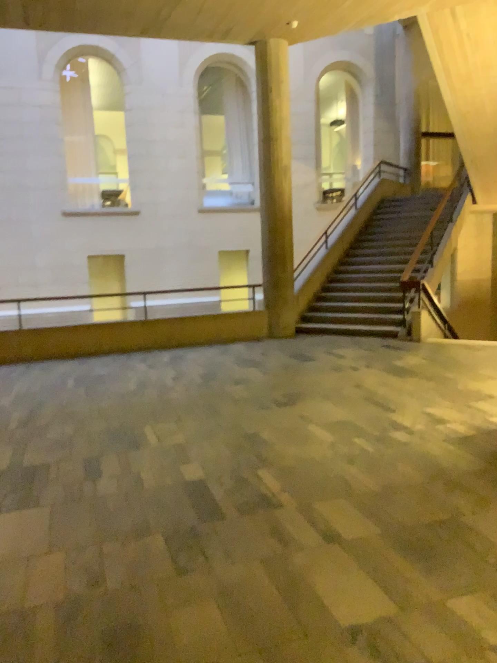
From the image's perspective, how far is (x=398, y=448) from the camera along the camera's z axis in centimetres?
415

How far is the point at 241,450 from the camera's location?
420 cm

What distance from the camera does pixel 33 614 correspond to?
238 centimetres

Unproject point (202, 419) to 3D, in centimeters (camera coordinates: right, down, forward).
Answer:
(-41, 85, 494)

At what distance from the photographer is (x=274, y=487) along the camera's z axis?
356cm

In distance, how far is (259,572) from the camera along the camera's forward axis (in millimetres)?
2625

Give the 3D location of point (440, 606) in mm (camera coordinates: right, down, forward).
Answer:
(814, 1191, 2342)

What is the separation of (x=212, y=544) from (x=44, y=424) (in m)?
2.52

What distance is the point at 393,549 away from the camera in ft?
9.12

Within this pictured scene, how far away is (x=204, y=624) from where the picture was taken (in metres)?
2.29

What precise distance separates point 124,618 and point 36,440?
249 cm

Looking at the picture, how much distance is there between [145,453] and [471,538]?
7.75 ft

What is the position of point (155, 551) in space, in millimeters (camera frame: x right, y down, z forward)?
(-473, 1168, 2846)

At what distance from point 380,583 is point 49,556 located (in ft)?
5.39

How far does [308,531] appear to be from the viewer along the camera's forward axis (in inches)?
118

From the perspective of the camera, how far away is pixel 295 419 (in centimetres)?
489
